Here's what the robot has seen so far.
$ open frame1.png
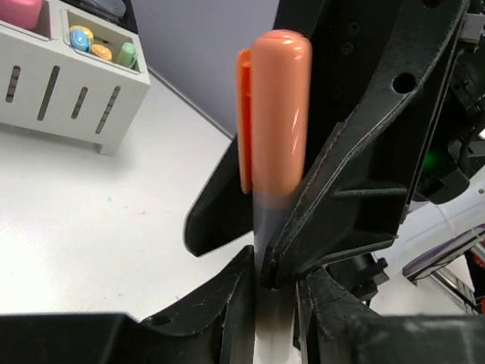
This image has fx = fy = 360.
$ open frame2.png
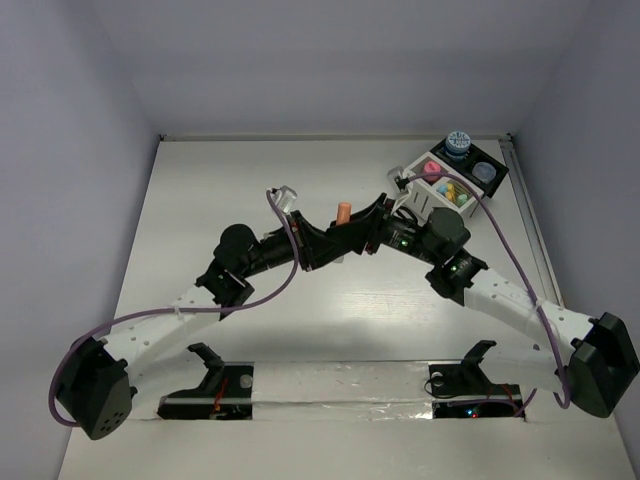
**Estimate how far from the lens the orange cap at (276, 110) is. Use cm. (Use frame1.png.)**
Approx. 10.6 cm

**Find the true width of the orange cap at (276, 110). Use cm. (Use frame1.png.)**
Approx. 2.2 cm

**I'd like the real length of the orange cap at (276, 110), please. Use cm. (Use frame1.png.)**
Approx. 4.9 cm

